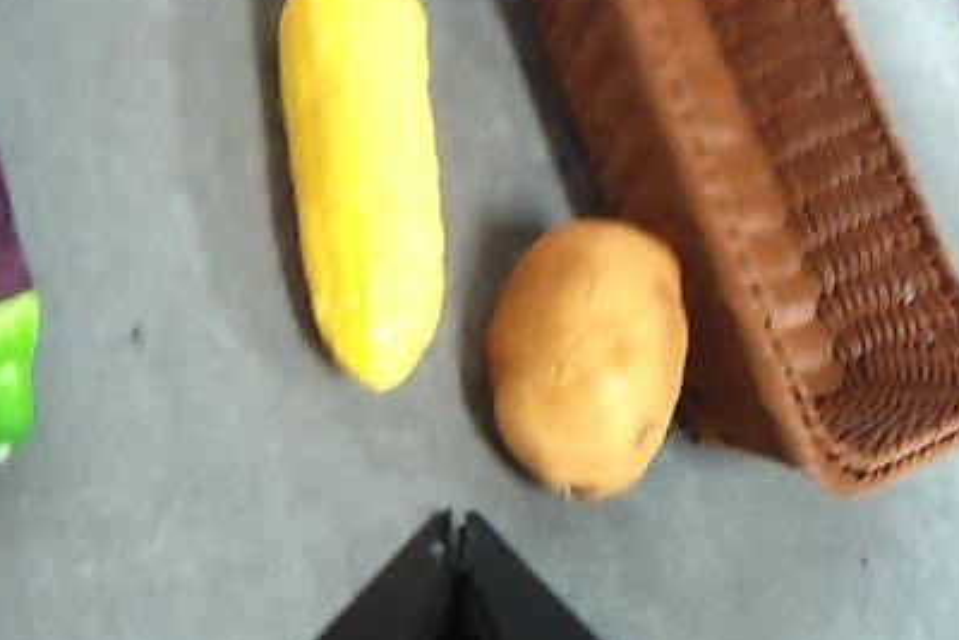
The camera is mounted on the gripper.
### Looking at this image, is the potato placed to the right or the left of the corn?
Right.

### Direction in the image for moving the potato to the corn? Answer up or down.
Up.

